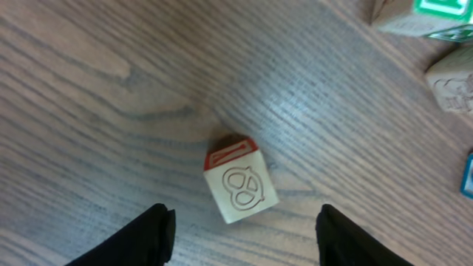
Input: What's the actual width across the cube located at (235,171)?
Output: The cube located at (235,171) is approximately 2.9 cm in width.
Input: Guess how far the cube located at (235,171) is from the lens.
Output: Judging by eye, the cube located at (235,171) is 11.6 cm from the camera.
